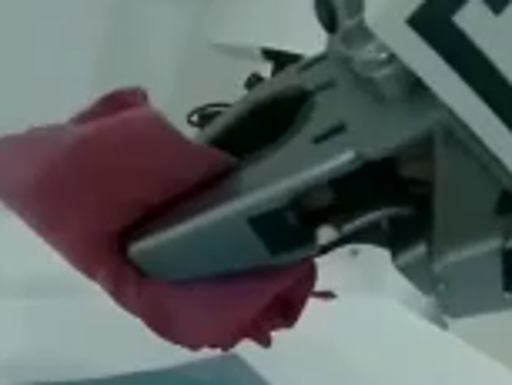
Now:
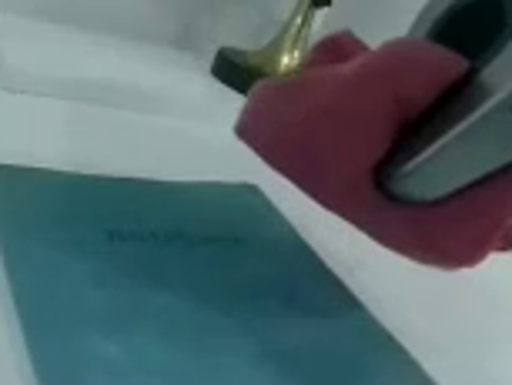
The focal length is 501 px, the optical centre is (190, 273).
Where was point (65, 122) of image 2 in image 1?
[60, 322]
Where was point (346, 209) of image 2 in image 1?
moved
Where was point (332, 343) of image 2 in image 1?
out of view
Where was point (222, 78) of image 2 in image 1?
hidden
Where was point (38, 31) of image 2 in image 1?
[20, 228]
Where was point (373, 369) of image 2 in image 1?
out of view
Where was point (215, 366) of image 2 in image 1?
out of view
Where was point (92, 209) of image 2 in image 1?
out of view
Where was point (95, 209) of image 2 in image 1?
out of view
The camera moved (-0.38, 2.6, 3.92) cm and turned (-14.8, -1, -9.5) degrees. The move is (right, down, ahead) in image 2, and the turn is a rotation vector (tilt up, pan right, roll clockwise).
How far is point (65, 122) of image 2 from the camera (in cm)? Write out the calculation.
In image 1: (60, 322)
Lens distortion: too large to triangulate
Depth ≈ 30.9 cm
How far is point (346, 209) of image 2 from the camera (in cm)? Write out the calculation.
In image 1: it moved, so can't triangulate
Depth ≈ 20.3 cm
